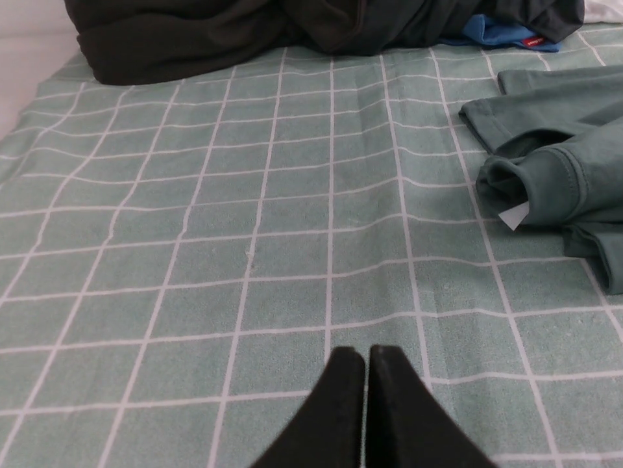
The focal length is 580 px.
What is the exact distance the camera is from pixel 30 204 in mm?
423

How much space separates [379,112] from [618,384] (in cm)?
28.3

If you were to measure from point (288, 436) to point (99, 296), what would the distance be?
28.6 cm

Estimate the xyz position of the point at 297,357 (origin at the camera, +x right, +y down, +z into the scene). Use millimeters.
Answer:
(-7, 61, 287)

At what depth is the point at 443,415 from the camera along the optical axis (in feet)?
0.28

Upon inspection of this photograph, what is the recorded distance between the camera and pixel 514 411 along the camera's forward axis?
24.5 cm

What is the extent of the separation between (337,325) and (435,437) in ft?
0.73

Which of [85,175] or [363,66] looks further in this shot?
[363,66]

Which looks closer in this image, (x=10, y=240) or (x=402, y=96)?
(x=10, y=240)

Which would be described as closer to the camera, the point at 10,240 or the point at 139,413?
the point at 139,413

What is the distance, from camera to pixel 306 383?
0.28 meters

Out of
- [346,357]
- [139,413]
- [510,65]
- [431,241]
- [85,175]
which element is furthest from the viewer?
[510,65]

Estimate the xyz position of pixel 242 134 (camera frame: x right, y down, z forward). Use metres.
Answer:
(-0.055, -0.079, 0.475)

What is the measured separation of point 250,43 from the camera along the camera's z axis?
0.58m

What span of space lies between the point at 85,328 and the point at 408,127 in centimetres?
26.5

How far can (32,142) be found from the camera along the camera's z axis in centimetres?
49.4

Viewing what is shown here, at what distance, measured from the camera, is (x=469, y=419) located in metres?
0.25

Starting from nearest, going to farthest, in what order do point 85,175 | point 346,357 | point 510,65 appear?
point 346,357 → point 85,175 → point 510,65

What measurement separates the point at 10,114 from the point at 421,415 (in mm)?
601

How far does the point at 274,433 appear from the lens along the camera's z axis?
0.842 feet

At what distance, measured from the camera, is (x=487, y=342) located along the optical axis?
10.85 inches

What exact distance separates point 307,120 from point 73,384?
274mm

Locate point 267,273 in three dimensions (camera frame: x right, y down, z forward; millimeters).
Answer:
(-25, 23, 338)
